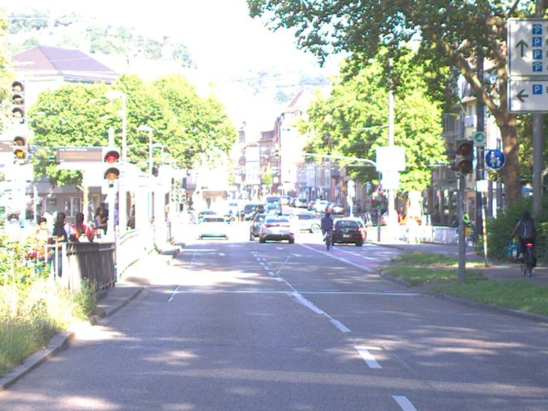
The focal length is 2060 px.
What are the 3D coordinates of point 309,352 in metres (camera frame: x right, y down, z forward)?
(0.39, 1.60, 22.58)

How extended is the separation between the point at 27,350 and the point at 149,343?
13.1 feet

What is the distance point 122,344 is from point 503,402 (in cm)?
733

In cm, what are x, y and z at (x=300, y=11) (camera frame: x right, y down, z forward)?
(79, -584, 6220)

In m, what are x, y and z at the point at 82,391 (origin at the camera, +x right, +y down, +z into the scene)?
(-1.64, 1.59, 17.63)

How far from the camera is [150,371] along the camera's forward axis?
65.5ft

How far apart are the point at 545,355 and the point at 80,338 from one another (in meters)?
5.24

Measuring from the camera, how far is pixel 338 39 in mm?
63774

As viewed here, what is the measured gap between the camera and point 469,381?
1903 cm

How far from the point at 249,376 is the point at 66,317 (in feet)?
17.2

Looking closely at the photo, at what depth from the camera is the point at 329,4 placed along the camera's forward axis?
6385 centimetres

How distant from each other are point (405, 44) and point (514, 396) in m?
49.3

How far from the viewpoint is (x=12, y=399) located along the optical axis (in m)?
16.7

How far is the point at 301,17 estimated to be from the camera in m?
62.8

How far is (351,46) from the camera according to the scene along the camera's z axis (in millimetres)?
65812

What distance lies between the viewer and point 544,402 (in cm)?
1716

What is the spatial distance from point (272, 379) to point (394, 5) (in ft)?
156

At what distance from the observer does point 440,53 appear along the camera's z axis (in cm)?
7017
